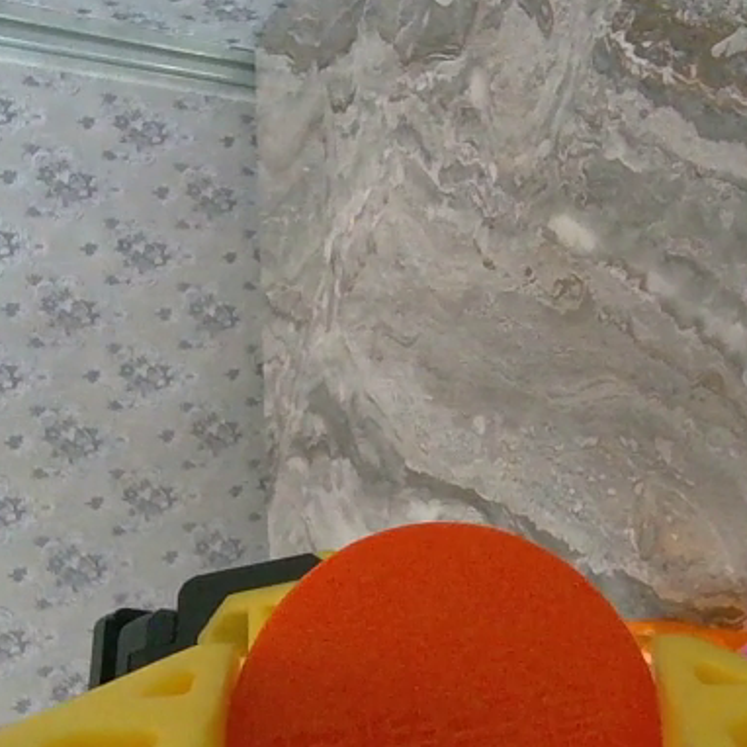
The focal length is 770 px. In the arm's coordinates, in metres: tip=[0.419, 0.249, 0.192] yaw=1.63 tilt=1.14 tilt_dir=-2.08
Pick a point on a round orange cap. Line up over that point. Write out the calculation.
Round orange cap: pixel (444, 699)
Spot straight below the gripper: right of the image
Offset right in the image ≈ 0.017 m (measured parallel to the ground, though from here the point appears left of the landing spot)
Offset up in the image ≈ 0.004 m
Image right, in the arm's axes = (cos(yaw), sin(yaw)) = (cos(1.63), sin(1.63)) = (-0.059, 0.998)
Image up, in the arm's axes = (-sin(yaw), cos(yaw)) = (-0.998, -0.059)
Move = offset right × image right + offset up × image up = 0.017 × (-0.059, 0.998) + 0.004 × (-0.998, -0.059) = (-0.005, 0.017) m
Target = tip + move = (0.419, 0.249) + (-0.005, 0.017) = (0.414, 0.266) m
Length of the move = √((-0.005)² + 0.017²) = 0.018 m
Lined up to begin with (within 0.02 m)? 0.018 < 0.02, so yes
